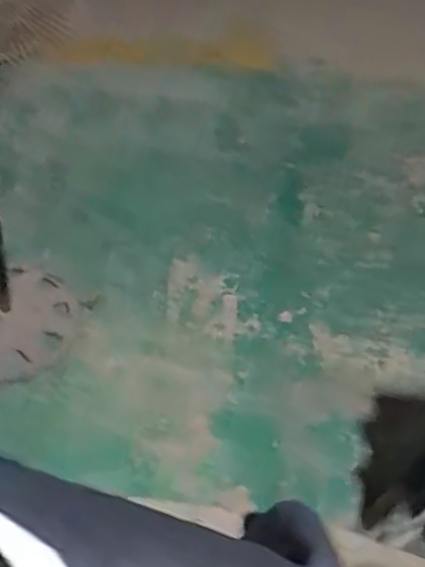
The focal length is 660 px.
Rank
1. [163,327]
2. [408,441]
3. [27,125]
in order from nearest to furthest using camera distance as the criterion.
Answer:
[408,441] → [163,327] → [27,125]

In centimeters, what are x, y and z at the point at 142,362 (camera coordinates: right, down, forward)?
(-14.8, 16.6, 139.1)

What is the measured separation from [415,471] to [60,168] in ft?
3.857

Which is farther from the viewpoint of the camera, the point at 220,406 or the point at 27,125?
the point at 27,125

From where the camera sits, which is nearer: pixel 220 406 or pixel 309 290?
pixel 220 406

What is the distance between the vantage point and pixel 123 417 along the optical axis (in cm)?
132.7

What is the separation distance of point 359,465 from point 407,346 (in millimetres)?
315

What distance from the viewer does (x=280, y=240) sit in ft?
5.582

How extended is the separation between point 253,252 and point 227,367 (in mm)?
367

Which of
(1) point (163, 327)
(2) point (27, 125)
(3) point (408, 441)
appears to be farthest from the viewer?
(2) point (27, 125)

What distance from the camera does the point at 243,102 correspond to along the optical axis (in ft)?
6.384

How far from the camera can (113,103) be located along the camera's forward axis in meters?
1.845

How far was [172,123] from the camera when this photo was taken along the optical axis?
186.7 cm

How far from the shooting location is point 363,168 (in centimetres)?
185.7

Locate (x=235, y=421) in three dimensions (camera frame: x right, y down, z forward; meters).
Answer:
(0.045, 0.275, 1.338)

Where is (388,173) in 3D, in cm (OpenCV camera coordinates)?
(48.0, -30.1, 184.2)

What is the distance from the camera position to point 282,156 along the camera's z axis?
1883mm

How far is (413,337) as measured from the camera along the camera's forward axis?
149.7cm

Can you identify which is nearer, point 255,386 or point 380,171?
point 255,386

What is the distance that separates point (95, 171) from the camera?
1818 millimetres

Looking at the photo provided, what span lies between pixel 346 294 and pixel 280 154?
1.681 feet

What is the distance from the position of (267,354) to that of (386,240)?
0.499 m

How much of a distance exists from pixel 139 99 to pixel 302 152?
491mm
